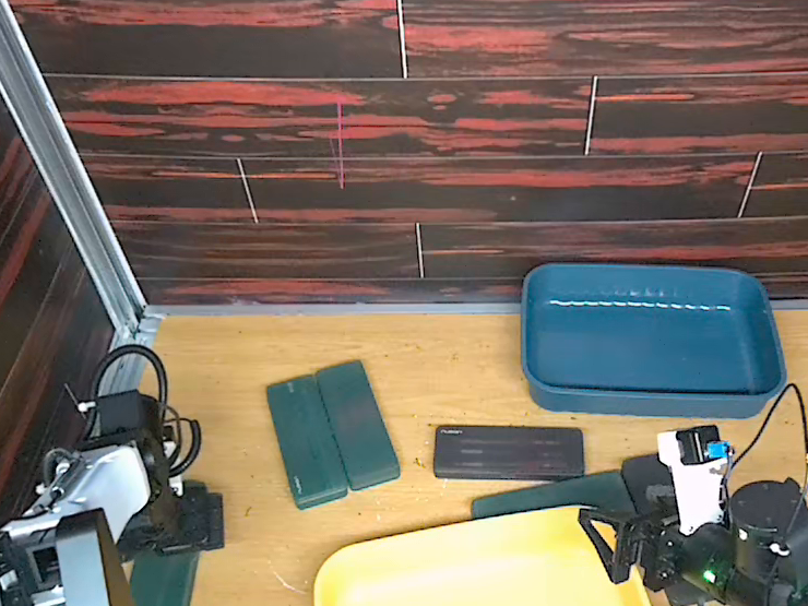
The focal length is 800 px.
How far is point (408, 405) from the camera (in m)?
1.116
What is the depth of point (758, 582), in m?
0.628
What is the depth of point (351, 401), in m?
1.098
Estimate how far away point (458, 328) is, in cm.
121.1
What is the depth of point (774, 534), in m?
0.593
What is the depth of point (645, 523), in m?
0.707
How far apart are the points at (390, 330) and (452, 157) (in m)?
0.287
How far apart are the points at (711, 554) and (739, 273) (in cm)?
59.4
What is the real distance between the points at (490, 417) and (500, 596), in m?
0.270
